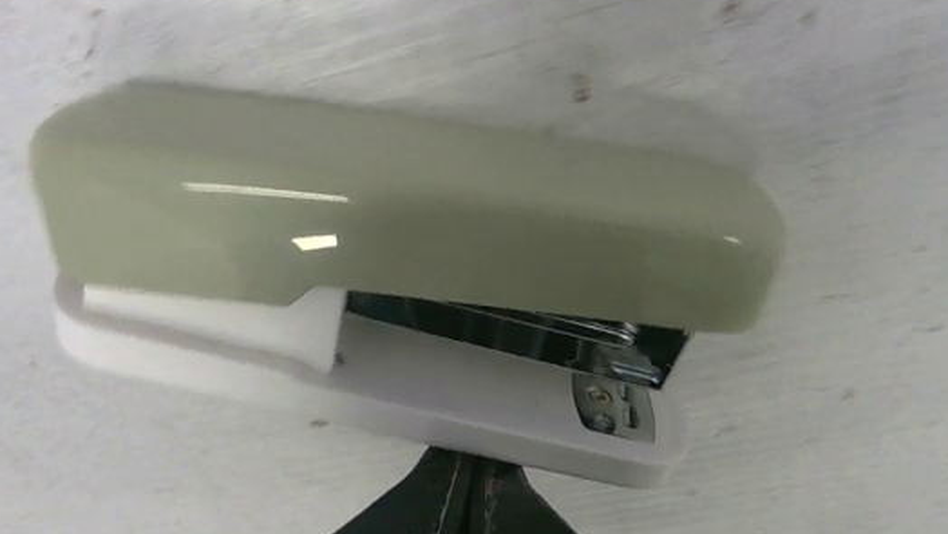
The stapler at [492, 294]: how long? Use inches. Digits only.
3.7

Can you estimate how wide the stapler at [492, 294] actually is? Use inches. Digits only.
1.9

